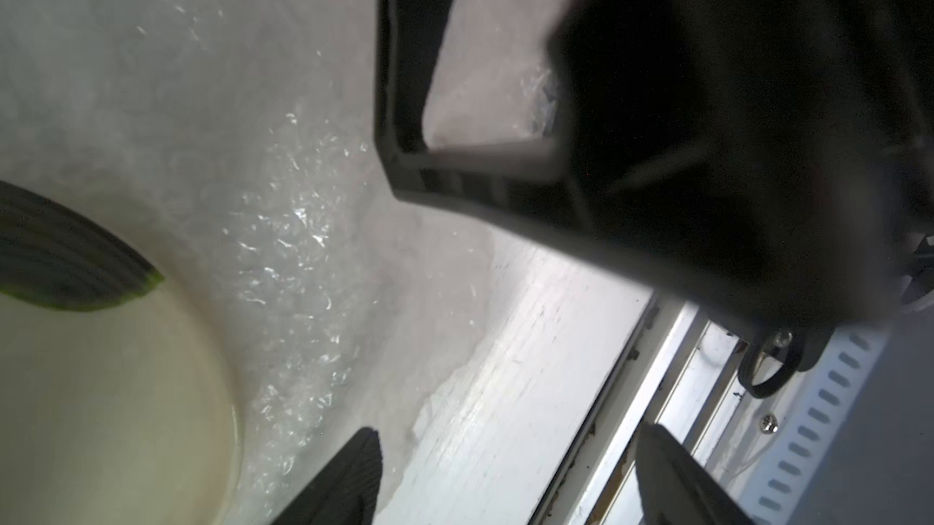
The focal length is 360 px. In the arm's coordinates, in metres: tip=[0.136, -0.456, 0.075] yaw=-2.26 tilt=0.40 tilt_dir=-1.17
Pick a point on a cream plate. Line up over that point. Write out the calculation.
Cream plate: at (113, 398)
Going straight down, the gripper lands at: (487, 350)
Error right in the image ≈ -0.133 m
Error up in the image ≈ -0.006 m
Image right, in the arm's axes = (cos(yaw), sin(yaw)) = (cos(-2.26), sin(-2.26)) = (-0.636, -0.772)
Image up, in the arm's axes = (-sin(yaw), cos(yaw)) = (0.772, -0.636)
Move = error right × image right + error up × image up = -0.133 × (-0.636, -0.772) + (-0.006) × (0.772, -0.636) = (0.080, 0.106) m
Goal = tip + move = (0.136, -0.456) + (0.080, 0.106) = (0.216, -0.350) m
Distance to move = √(0.080² + 0.106²) = 0.133 m
Lined up to begin with (within 0.02 m)? 0.133 ≥ 0.02, so no
